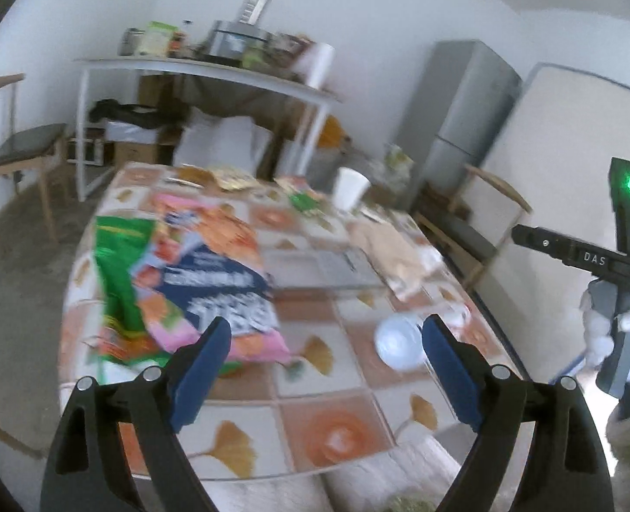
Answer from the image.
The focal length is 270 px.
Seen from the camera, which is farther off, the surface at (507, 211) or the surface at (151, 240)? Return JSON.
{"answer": "surface at (507, 211)"}
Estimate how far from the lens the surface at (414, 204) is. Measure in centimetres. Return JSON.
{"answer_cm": 177.5}
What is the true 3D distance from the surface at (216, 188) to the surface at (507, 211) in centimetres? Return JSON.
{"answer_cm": 170.7}
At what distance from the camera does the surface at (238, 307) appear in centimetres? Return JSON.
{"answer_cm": 21.7}
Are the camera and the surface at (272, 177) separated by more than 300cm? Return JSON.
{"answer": false}
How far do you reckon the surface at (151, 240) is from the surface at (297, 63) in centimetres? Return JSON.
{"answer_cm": 95.7}
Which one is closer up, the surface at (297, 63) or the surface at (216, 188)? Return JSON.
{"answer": "surface at (216, 188)"}
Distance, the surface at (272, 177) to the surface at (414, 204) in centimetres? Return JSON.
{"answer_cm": 101.3}
